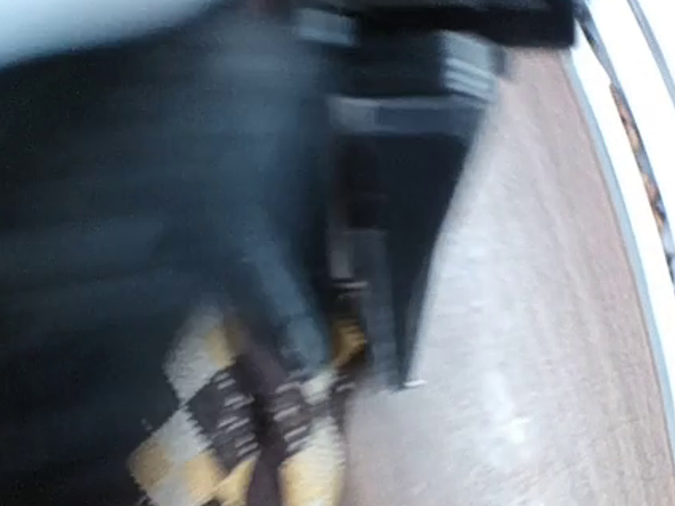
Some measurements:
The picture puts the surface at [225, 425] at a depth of 13.7 cm.
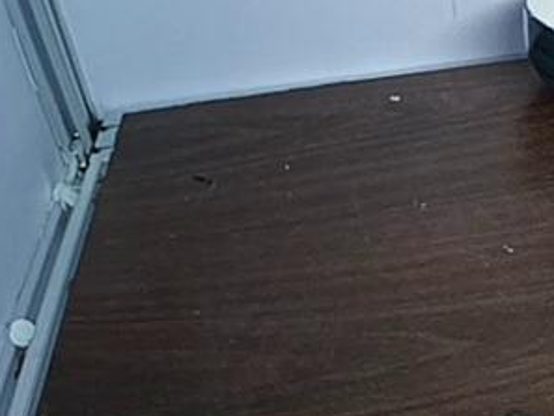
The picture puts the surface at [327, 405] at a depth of 25.8 cm.
